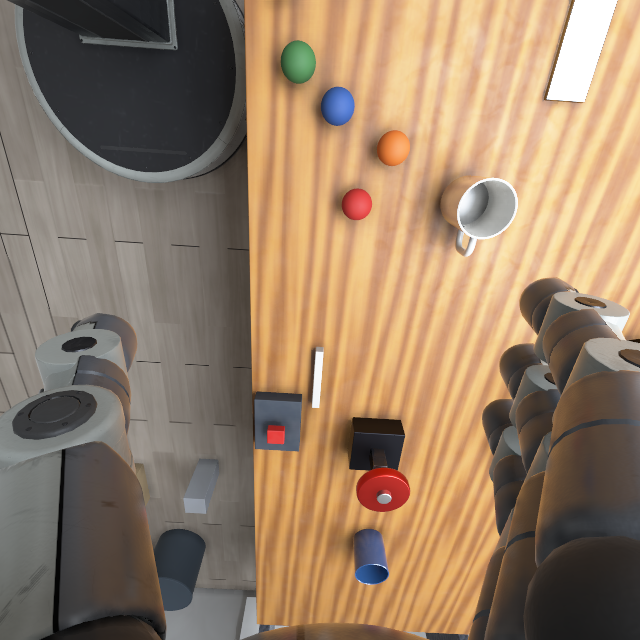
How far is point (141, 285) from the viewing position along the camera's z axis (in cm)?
147.7

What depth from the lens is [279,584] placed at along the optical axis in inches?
42.66

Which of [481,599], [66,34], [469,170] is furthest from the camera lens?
[66,34]

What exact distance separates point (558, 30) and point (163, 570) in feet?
8.291

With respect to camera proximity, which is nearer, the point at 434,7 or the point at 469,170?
the point at 434,7

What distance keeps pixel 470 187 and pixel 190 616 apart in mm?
2856

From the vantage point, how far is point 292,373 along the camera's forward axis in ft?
2.492

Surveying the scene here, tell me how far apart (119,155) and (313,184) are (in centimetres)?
75.2

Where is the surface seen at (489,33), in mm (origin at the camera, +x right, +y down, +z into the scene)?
(241, -407, 510)

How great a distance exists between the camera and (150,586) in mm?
66

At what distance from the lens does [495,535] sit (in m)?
0.975

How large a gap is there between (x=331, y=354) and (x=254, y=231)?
11.28 inches

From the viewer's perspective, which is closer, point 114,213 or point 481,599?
point 481,599

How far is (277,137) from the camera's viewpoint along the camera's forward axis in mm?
570

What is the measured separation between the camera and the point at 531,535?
3.08 inches

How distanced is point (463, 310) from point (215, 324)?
1125 mm

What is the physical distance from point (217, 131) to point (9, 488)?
1106 millimetres

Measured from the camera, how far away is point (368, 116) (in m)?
0.556

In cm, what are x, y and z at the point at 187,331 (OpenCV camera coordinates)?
(-57.8, 5.0, 156.6)

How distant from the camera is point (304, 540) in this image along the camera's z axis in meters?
0.994

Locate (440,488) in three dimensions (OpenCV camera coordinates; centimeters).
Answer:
(30.2, 42.3, 90.1)

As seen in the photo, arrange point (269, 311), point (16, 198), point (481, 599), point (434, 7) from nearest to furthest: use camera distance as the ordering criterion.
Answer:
point (481, 599) → point (434, 7) → point (269, 311) → point (16, 198)

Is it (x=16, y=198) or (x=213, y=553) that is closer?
(x=16, y=198)
